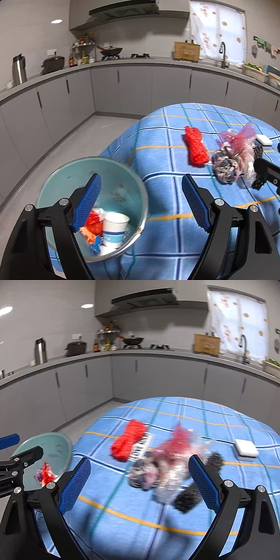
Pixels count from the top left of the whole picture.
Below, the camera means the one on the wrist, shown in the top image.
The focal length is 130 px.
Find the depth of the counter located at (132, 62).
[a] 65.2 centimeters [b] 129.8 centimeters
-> b
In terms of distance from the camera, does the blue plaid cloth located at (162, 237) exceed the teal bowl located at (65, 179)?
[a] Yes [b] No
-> b
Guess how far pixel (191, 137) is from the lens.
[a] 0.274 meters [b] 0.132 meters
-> a
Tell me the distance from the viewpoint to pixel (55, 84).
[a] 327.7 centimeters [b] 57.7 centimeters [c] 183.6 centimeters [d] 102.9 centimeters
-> d
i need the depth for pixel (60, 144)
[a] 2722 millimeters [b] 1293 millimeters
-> b
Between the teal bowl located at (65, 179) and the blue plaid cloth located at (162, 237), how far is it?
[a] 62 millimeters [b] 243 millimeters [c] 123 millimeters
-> b
